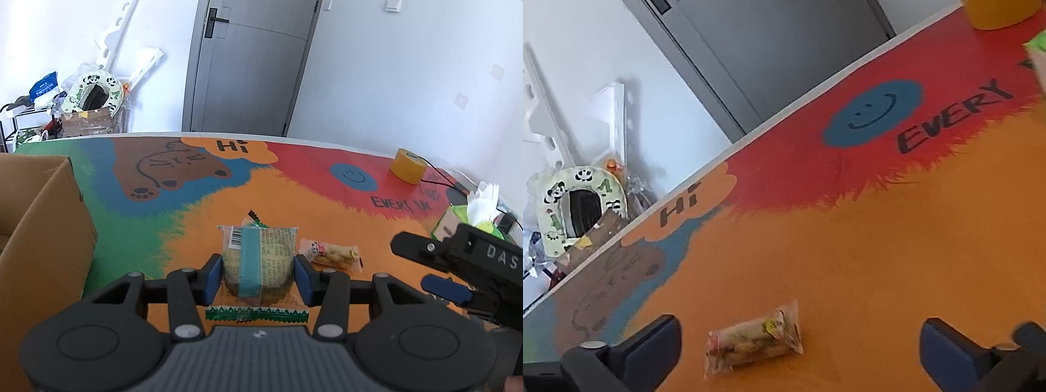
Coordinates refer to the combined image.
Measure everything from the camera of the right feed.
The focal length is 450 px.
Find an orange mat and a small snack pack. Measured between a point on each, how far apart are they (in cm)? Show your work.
Orange mat: pixel (904, 240), depth ≈ 23.0 cm
Small snack pack: pixel (753, 340), depth ≈ 21.5 cm
Difference across the image ≈ 9.2 cm
Depth difference = 23.0 − 21.5 = 1.5 cm
Distance = √(difference across the image² + depth difference²) = √(9.2² + 1.5²) = 9.3 cm
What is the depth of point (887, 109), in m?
0.344
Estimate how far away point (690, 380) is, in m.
0.241
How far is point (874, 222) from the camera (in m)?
0.254
